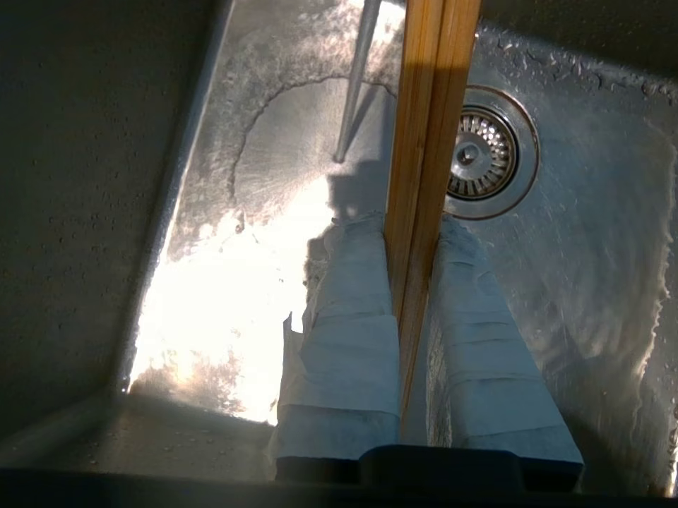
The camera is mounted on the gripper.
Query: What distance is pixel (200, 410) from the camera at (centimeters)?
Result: approximately 37.6 cm
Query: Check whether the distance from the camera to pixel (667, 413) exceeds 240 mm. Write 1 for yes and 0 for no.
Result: 1
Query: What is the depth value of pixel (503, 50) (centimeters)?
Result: approximately 40.5 cm
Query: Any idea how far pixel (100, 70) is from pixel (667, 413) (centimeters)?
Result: approximately 50.3 cm
